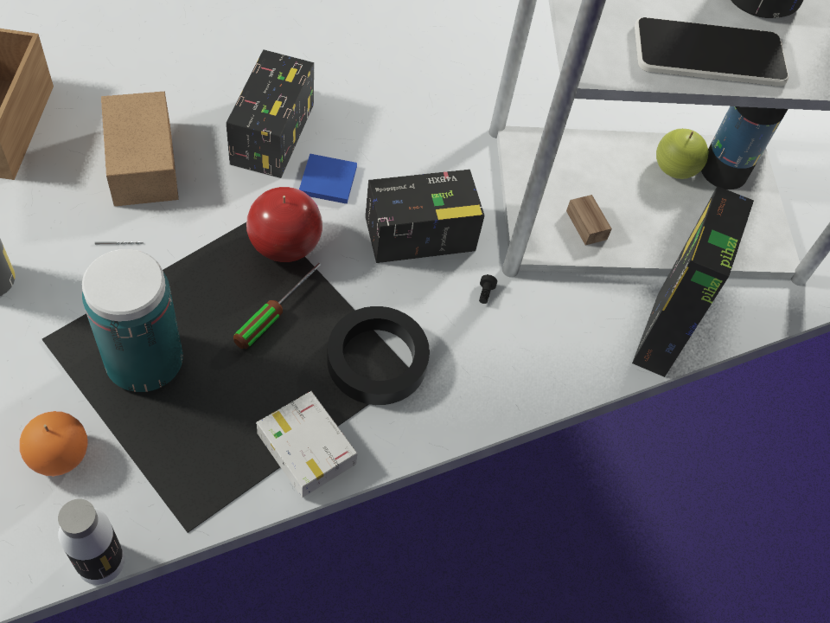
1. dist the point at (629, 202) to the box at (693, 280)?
Approx. 10.7 inches.
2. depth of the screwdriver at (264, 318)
Approx. 41.2 inches.
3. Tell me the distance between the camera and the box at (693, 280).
Approx. 37.1 inches.
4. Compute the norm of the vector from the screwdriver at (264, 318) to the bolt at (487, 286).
Approx. 9.9 inches.
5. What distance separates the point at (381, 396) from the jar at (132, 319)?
Approx. 10.4 inches.
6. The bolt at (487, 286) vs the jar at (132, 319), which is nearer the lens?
The jar.
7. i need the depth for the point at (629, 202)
Approx. 47.1 inches.
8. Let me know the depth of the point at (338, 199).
Approx. 45.9 inches.
